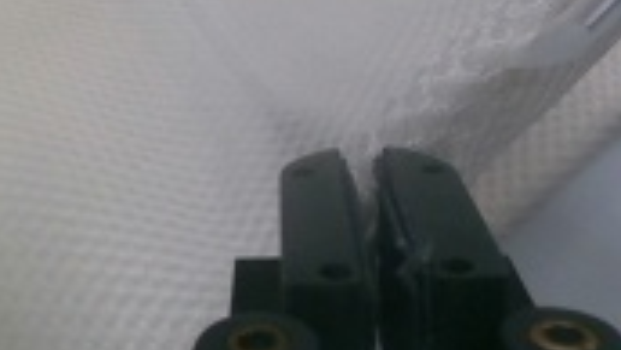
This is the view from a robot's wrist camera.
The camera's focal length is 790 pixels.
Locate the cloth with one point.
(70, 99)
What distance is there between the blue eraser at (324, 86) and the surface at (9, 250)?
Not in frame.
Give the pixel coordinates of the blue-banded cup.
No blue-banded cup visible.
